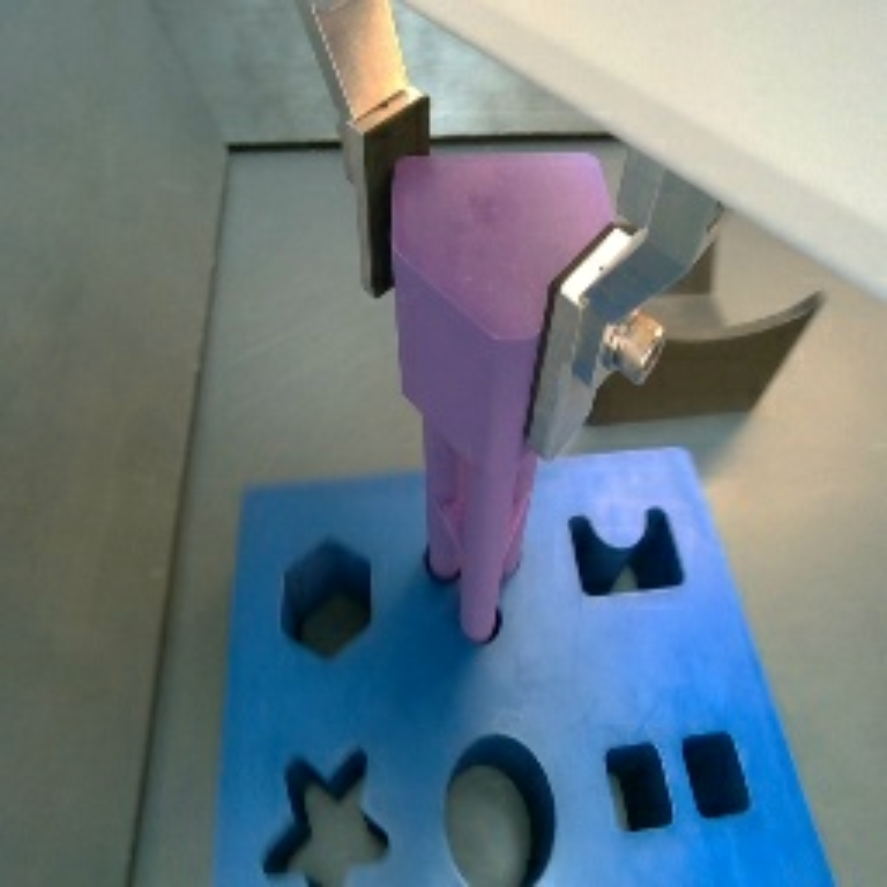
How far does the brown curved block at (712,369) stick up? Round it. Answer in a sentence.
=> It's 6 centimeters tall.
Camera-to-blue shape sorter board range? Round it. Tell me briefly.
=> Close to 23 centimeters.
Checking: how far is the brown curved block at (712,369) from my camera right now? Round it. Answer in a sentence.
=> The camera is 32 centimeters from the brown curved block at (712,369).
